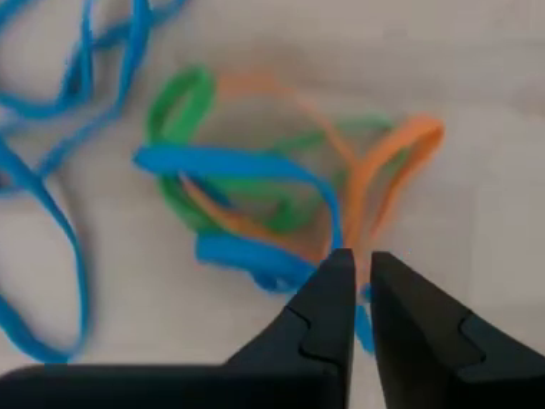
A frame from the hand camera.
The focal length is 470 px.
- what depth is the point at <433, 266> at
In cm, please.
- 15.8 centimeters
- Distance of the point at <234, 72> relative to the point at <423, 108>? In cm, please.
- 6.0 centimeters
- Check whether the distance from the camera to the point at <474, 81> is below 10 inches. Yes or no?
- yes
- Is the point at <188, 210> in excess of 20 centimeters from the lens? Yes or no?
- no
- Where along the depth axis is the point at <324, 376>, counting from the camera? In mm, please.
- 36 millimeters
